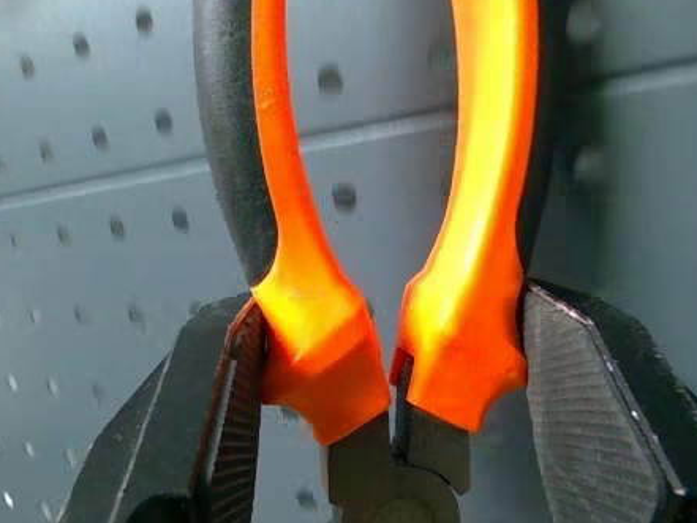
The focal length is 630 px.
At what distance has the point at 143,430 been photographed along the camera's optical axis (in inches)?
2.58

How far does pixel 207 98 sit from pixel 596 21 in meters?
0.075

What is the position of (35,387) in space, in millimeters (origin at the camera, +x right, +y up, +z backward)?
(-113, -46, -221)

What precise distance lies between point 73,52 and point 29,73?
21 mm

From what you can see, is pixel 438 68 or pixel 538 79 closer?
pixel 538 79

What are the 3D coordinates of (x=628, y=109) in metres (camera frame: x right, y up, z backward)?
(0.051, 0.028, -0.115)

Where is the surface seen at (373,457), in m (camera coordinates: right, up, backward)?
(0.004, -0.029, -0.093)

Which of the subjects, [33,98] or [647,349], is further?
[33,98]

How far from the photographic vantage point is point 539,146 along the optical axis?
9.2 centimetres

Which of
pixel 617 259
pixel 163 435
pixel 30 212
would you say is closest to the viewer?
pixel 163 435

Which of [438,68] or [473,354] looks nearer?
[473,354]

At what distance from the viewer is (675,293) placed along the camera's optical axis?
0.120 meters

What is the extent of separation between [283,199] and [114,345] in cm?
13.7

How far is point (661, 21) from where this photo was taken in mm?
110

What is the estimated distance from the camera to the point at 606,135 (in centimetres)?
11.8

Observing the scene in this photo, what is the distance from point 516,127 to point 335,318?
0.037 m

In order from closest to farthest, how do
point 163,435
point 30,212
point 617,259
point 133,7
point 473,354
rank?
point 163,435, point 473,354, point 617,259, point 133,7, point 30,212

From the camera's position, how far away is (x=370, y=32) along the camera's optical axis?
0.133m

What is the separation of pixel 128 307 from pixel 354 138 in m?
0.093

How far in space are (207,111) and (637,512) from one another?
66 mm

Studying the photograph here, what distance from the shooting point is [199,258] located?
169 mm

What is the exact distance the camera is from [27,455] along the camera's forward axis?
23.5 cm

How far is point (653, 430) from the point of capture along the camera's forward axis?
6.3 cm
